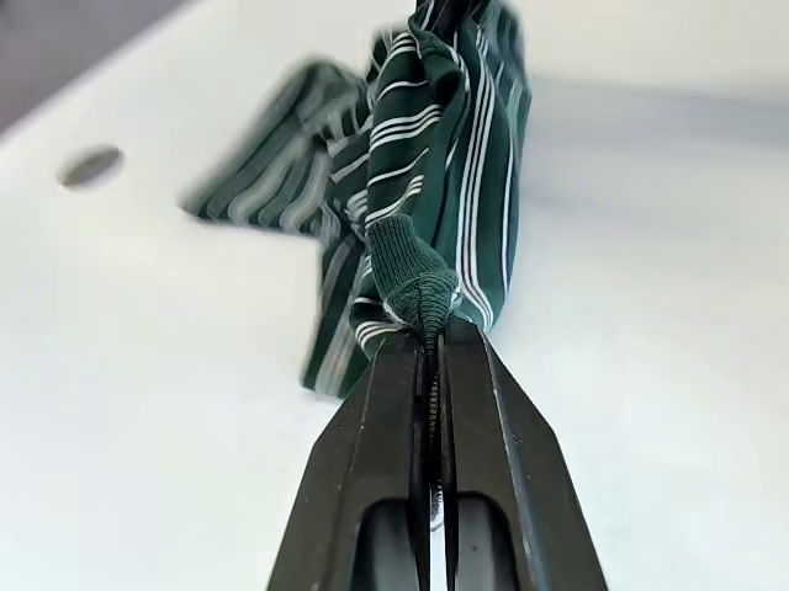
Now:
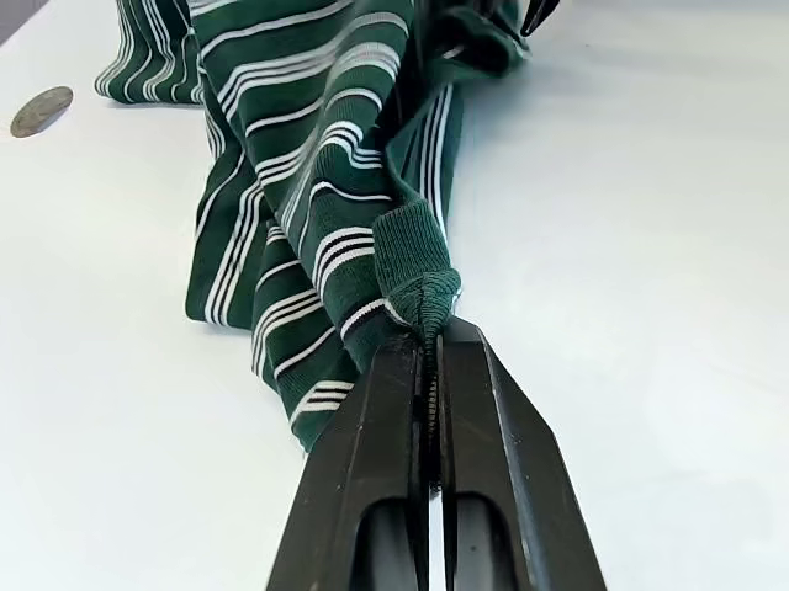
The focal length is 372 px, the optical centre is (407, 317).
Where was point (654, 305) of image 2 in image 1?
[600, 392]
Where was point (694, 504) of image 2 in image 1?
[622, 563]
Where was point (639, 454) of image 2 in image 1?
hidden
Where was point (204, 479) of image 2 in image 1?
[216, 519]
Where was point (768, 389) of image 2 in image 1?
[687, 470]
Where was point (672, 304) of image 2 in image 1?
[615, 392]
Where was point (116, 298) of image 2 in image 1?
[147, 348]
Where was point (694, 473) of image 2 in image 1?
[624, 537]
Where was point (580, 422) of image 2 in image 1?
hidden
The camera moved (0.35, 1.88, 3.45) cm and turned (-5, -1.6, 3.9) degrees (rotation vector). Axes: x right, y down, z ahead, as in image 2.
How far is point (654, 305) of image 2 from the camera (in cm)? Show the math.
In image 1: (600, 392)
Lens distortion: small
Without the rotation = (600, 392) rotated by (5, 1.6, -3.9) degrees = (615, 346)
Shift in y = 346 - 305 = 41 px
Pixels from centre = 346 - 317 = 29 px
Depth = (focal length * move down - pixels from centre * move ahead) / shift = (372 * 1.88 - 29 * 3.45) / 41 = (699.36 - 100.05) / 41 = 599.31 / 41 = 14.6 cm
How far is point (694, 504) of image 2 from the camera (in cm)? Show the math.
In image 1: (622, 563)
Lens distortion: small
Without the rotation = (622, 563) rotated by (5, 1.6, -3.9) degrees = (640, 508)
Shift in x = 640 - 694 = -54 px
Pixels from centre = 640 - 407 = 233 px
Depth = (focal length * move right - pixels from centre * move ahead) / shift = (372 * 0.35 - 233 * 3.45) / (-54) = (130.2 - 803.85) / (-54) = -673.65 / (-54) = 12.5 cm
